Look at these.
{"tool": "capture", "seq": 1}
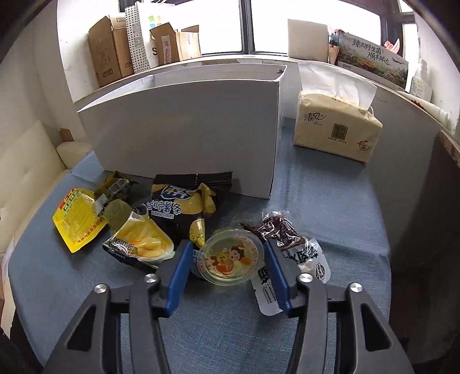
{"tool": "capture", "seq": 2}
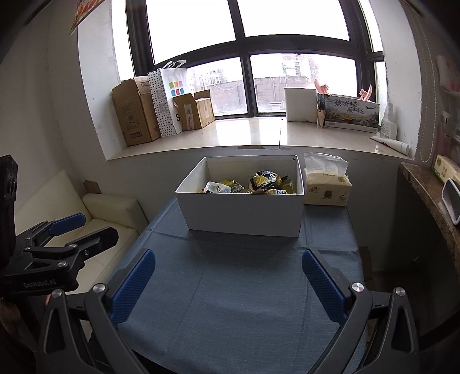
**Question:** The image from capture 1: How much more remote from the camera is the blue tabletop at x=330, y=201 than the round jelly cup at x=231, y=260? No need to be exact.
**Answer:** approx. 58 mm

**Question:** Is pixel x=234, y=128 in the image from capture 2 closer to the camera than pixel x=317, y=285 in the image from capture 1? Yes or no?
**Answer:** no

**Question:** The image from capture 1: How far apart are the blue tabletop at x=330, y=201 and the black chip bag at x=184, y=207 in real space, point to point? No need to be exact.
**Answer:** approx. 157 mm

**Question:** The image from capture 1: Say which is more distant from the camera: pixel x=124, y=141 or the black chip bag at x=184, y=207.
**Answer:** pixel x=124, y=141

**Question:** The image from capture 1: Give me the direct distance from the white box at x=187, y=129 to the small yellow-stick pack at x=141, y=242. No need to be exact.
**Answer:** approx. 107 mm

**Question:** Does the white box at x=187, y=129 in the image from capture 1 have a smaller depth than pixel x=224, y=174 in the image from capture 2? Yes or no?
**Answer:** yes

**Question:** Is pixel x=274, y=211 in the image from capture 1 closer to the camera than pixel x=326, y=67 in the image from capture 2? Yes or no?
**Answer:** yes

